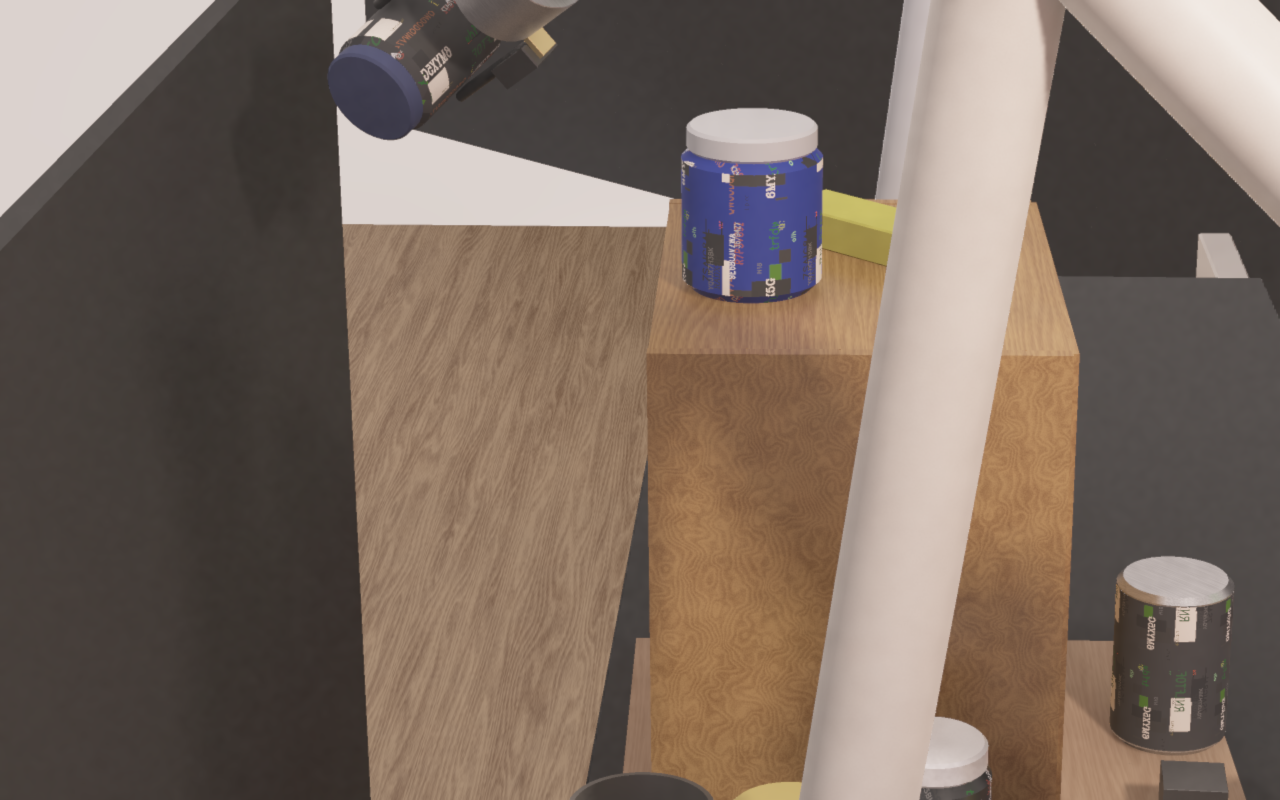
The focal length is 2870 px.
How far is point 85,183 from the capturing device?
1.87 meters

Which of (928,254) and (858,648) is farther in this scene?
(858,648)

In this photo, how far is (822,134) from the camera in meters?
6.12

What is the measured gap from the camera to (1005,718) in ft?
5.50

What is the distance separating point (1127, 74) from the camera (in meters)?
5.50

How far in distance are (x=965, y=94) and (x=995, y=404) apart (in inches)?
16.22

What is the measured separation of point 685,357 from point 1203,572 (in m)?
0.42

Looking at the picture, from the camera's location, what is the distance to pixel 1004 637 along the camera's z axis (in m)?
1.66

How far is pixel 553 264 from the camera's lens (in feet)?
19.80

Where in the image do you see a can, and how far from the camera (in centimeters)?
(1171, 655), 180.3 centimeters

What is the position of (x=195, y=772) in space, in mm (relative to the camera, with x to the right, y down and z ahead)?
(-343, 288, 2213)

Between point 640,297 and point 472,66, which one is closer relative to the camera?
point 472,66

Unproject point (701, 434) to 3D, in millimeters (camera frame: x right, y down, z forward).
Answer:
(35, 20, 1626)

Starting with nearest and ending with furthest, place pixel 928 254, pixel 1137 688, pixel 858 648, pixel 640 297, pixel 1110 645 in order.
1. pixel 928 254
2. pixel 858 648
3. pixel 1137 688
4. pixel 1110 645
5. pixel 640 297

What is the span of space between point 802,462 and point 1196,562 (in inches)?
13.77

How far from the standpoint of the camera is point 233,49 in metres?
2.32

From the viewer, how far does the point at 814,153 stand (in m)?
1.69

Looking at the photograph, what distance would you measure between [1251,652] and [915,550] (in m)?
0.73
